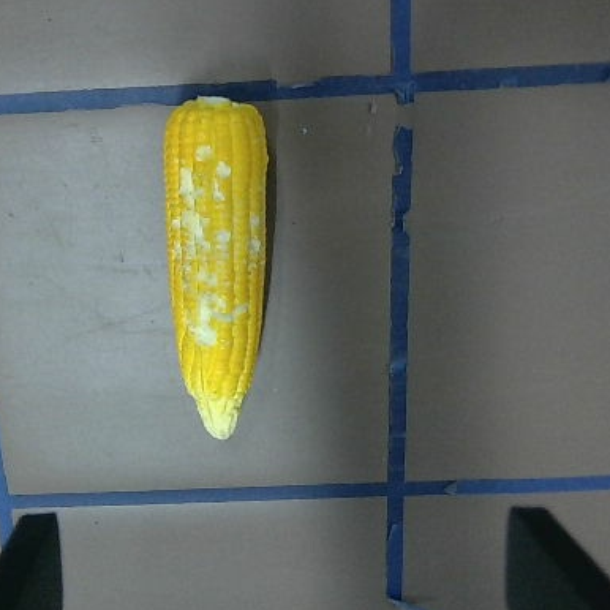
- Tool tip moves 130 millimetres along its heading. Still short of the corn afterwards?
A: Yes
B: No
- A
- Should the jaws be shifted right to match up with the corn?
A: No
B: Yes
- A
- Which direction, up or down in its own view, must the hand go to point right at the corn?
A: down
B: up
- B
